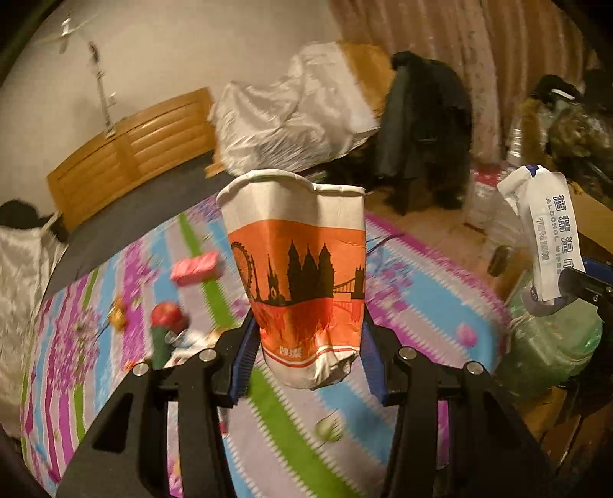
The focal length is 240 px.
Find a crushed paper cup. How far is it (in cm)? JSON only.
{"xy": [297, 234], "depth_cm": 8.8}
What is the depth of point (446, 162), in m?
1.117
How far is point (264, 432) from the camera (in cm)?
25.0
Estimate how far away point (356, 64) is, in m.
1.189
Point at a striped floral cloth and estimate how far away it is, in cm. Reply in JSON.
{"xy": [277, 453], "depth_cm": 22.3}
